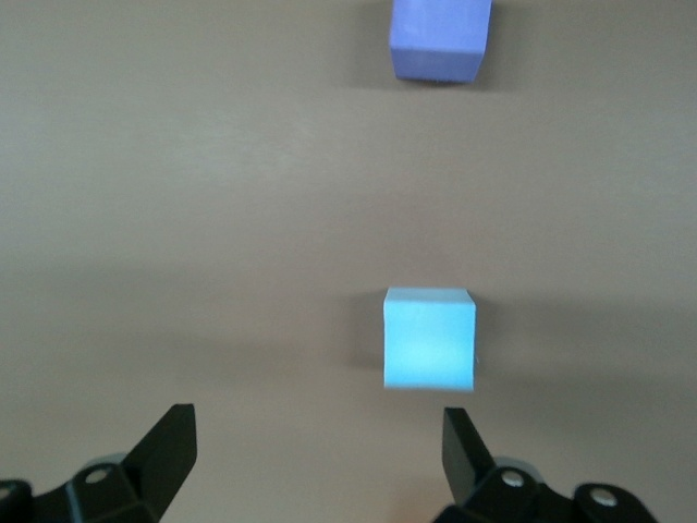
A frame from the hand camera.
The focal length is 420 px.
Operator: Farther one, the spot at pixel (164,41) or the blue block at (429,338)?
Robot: the spot at pixel (164,41)
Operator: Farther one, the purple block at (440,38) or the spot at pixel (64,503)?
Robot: the purple block at (440,38)
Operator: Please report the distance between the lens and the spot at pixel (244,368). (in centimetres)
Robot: 37 centimetres
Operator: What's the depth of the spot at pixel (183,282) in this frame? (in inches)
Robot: 15 inches
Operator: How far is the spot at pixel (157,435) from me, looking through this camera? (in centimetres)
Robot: 13 centimetres
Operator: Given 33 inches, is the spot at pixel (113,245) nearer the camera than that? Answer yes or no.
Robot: yes
